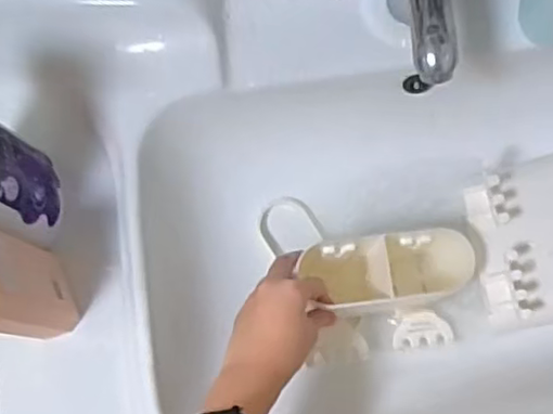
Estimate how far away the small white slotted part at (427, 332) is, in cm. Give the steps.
Edge pixels: (391, 338), (454, 332)
True size ~ 5.9 cm
Size in pixels = sqrt((454 - 391)**2 + (338 - 332)**2) = 63 px
Focal length ~ 690 px
Distance = focal length * true size / size in pixels = 690 * 5.9 / 63 = 64.6 cm
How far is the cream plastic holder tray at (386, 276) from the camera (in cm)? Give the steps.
Edge pixels: (297, 277), (476, 255)
True size ~ 16.8 cm
Size in pixels = sqrt((476 - 297)**2 + (277 - 255)**2) = 180 px
Distance = focal length * true size / size in pixels = 690 * 16.8 / 180 = 64.4 cm
